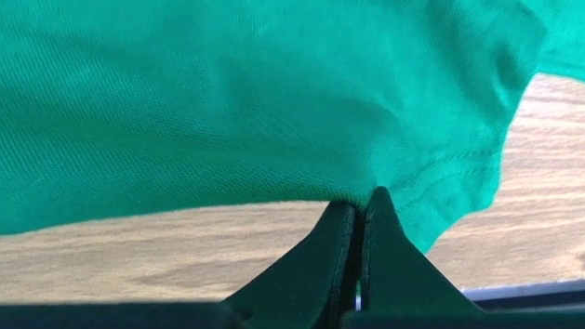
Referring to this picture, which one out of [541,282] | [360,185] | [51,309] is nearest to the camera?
[51,309]

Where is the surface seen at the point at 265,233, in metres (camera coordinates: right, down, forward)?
(-0.008, 0.023, 0.207)

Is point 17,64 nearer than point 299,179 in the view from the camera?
Yes

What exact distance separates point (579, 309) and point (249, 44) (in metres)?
0.226

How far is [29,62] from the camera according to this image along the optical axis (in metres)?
0.155

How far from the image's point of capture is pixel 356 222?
0.118 meters

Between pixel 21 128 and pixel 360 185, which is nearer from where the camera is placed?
pixel 21 128

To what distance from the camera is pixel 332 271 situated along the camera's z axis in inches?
3.66

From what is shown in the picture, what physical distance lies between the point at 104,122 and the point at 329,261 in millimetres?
93

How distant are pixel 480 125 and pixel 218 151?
8.6 cm

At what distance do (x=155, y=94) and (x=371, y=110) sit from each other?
0.062 meters

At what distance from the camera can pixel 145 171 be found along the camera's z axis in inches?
6.97

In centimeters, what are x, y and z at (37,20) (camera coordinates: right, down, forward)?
(-5.9, -3.4, 15.1)

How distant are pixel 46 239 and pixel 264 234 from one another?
0.064 meters

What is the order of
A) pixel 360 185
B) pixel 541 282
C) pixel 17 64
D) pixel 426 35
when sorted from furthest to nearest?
pixel 541 282, pixel 360 185, pixel 426 35, pixel 17 64

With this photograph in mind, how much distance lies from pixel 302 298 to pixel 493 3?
127 mm

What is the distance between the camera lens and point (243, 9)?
0.159 metres

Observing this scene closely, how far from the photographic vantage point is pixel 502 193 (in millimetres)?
227

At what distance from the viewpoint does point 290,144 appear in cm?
18.2

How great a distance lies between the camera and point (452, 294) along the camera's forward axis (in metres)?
0.080

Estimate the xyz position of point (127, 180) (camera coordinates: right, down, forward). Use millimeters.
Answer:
(-44, 4, 177)

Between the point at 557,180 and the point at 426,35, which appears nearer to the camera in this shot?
the point at 426,35

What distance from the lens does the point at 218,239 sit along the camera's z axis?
0.203 meters
